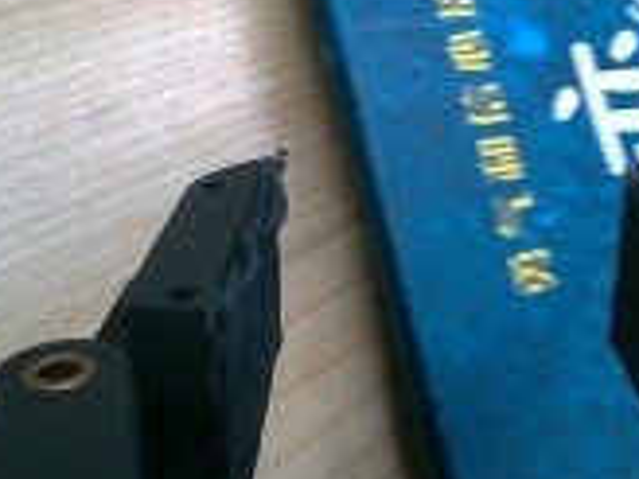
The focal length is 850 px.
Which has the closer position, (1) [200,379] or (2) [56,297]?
(1) [200,379]

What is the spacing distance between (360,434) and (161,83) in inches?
2.53

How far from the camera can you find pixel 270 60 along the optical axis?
5.69 inches

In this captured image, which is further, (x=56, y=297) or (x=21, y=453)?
(x=56, y=297)

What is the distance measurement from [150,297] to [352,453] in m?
0.070

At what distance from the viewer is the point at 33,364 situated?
0.239ft

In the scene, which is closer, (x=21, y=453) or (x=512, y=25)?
(x=21, y=453)

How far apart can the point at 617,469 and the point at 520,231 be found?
4.1 centimetres

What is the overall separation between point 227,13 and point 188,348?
0.085 m

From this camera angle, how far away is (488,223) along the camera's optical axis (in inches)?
5.40

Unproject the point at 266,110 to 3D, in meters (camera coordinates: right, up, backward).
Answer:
(-0.009, 0.022, -0.142)

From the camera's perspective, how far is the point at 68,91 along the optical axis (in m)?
0.129

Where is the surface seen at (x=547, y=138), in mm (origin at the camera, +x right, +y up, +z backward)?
(41, 18, -149)

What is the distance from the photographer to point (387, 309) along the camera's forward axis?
0.464 feet

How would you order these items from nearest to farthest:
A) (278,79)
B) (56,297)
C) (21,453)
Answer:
(21,453) → (56,297) → (278,79)

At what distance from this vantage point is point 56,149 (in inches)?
4.98

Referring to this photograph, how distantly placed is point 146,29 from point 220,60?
0.013m

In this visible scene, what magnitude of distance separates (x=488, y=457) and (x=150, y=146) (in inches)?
2.77

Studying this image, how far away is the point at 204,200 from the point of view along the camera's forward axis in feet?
0.305

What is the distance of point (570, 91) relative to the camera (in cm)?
15.5

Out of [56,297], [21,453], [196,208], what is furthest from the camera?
[56,297]

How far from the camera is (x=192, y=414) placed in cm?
7.5

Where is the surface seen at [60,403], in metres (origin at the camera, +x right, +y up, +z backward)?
(-0.020, -0.013, -0.068)
